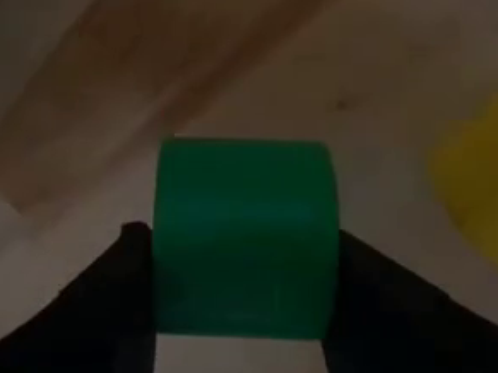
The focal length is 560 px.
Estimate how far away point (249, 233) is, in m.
0.088
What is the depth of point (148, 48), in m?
0.114
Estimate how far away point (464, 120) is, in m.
0.112
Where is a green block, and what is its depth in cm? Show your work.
Position in the image: (247, 213)
Endpoints: (242, 337), (248, 140)
Span in pixels = sqrt((248 - 242)^2 + (337 - 140)^2) = 197 px
True span: about 3.3 cm
Distance from the camera = focal length * true span / span in pixels = 560 * 3.3 / 197 = 9.4 cm
